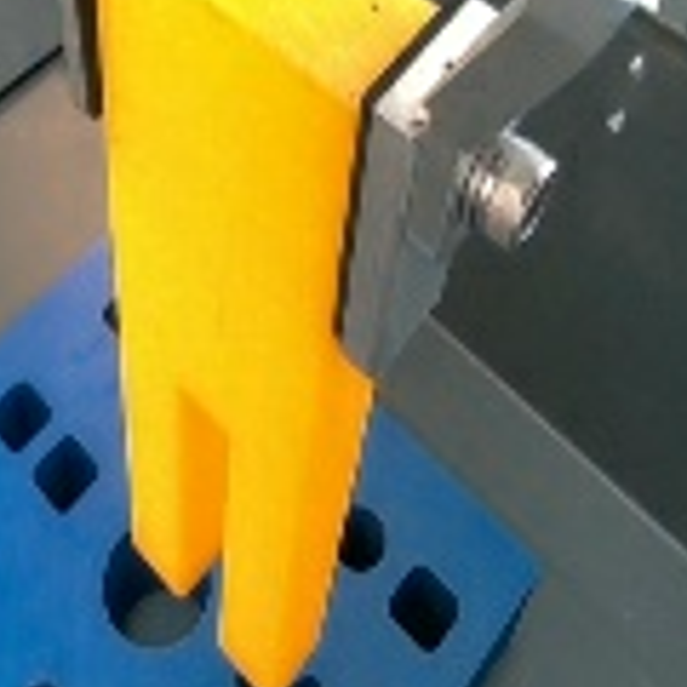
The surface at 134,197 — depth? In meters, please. 0.150 m
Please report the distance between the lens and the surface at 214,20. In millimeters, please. 118 mm
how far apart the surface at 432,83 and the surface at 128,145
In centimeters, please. 5.7 cm
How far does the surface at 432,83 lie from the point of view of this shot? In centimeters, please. 10.9 cm
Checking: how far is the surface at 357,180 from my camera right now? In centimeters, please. 11.7 cm
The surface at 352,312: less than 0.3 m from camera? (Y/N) Y
